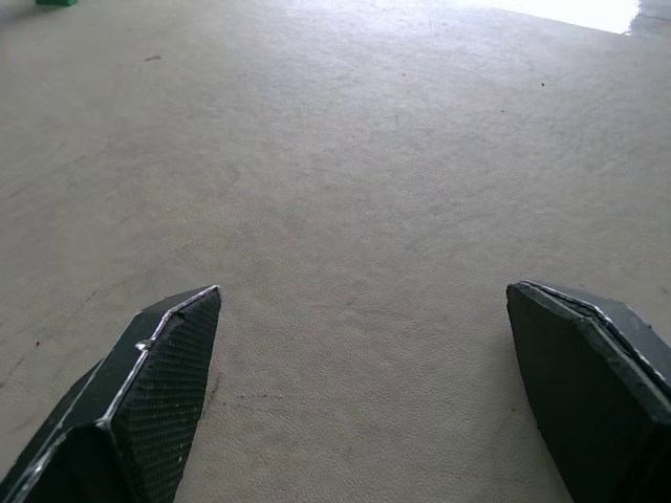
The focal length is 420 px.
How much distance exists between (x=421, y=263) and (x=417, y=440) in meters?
0.05

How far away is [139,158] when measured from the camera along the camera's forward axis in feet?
0.52

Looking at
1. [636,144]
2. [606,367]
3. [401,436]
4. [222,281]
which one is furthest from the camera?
[636,144]

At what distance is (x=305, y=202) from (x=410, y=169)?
3.9 cm

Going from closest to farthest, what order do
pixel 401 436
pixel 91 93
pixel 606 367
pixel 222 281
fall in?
pixel 606 367 → pixel 401 436 → pixel 222 281 → pixel 91 93

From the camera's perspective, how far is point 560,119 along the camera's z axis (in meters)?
0.16

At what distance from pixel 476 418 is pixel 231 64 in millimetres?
195

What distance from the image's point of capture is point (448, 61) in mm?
199

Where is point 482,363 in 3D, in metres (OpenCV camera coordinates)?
(0.036, 0.026, 0.098)

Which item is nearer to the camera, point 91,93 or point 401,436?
point 401,436

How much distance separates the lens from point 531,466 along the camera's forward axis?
0.271 feet

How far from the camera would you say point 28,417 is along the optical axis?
9.3 centimetres

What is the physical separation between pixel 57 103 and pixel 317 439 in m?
0.19

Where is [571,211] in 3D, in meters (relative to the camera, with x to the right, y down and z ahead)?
(0.075, -0.012, 0.128)

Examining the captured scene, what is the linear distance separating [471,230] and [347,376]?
0.06m

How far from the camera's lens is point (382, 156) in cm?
15.0

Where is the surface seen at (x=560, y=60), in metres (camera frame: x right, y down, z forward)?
(0.110, -0.091, 0.196)

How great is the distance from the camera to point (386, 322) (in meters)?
0.10

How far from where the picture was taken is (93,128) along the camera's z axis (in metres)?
0.17

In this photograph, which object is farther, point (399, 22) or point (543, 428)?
point (399, 22)

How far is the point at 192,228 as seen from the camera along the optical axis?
0.13m

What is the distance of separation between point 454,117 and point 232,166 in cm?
8.9

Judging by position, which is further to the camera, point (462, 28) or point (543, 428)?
point (462, 28)
